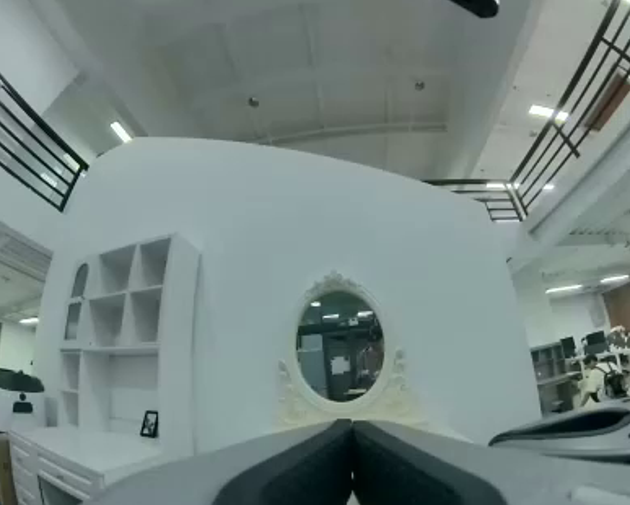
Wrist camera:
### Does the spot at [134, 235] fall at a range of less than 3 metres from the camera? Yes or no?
yes

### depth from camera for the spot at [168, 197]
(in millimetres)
Estimated at 1909 millimetres.

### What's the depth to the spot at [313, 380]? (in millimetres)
I'd say 1104 millimetres.

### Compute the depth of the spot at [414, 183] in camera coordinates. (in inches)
The spot at [414, 183] sits about 62.7 inches away.

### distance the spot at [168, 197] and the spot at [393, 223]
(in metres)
Just about 1.730 metres.

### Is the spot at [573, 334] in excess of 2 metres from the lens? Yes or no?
yes

